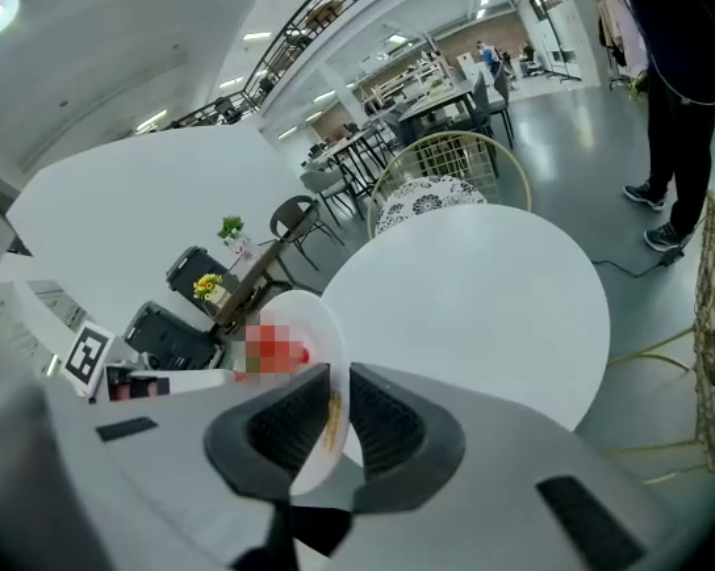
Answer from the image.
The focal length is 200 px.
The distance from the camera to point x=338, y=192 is 79 in.
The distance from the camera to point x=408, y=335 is 11 in.
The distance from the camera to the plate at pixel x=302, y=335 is 5 in.
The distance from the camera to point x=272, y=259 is 45 in.
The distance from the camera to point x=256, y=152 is 107 in.
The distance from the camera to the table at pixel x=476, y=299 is 10 in.
